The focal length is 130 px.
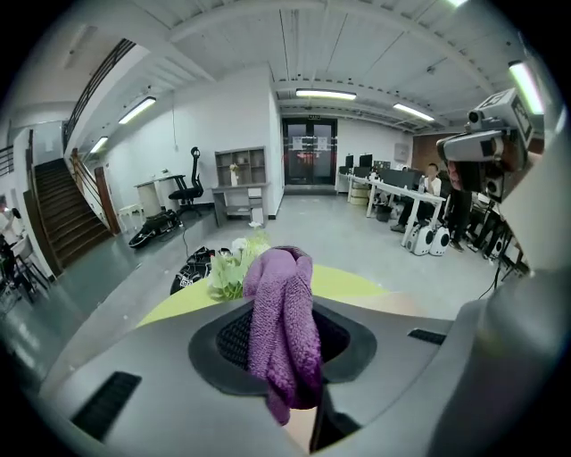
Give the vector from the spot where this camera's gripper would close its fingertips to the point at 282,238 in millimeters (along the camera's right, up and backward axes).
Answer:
(-6, -97, -1788)

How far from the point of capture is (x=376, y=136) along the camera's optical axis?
3.516 m

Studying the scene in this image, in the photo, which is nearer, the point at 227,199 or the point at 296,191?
the point at 227,199

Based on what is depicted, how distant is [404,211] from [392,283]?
1.493 meters

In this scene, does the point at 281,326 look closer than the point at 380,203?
Yes

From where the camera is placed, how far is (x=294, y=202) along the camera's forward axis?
3616mm

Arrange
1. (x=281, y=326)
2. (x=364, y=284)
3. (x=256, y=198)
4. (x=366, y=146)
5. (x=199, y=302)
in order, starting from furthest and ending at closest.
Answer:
1. (x=366, y=146)
2. (x=256, y=198)
3. (x=364, y=284)
4. (x=199, y=302)
5. (x=281, y=326)

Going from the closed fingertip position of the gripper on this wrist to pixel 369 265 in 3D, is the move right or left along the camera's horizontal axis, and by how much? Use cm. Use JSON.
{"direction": "right", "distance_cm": 95.7}

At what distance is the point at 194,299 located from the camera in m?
0.241

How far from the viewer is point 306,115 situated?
11.042 feet

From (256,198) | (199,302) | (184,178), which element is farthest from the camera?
(184,178)

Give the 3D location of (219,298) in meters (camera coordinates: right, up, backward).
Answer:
(-0.129, -0.146, -0.246)

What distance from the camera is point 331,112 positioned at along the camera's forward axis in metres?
3.118

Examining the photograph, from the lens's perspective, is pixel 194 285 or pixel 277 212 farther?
pixel 277 212

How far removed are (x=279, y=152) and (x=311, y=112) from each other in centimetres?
179.4

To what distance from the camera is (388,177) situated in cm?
174.9

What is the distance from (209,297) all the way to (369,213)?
3018mm

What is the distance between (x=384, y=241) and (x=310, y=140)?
3951 mm

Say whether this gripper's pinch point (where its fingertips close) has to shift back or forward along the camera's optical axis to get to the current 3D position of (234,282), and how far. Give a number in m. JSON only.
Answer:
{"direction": "forward", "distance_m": 0.118}

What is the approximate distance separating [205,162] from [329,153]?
3850mm

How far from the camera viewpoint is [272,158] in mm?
2165

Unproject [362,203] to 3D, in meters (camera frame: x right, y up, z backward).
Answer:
(2.191, 0.662, -3.318)

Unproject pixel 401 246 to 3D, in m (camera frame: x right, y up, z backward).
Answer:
(1.697, -0.264, -1.529)

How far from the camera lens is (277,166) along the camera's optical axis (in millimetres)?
2795

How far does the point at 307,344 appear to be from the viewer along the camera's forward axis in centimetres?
6.7

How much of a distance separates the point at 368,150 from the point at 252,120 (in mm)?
4060

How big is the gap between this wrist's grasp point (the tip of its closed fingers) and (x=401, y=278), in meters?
1.607
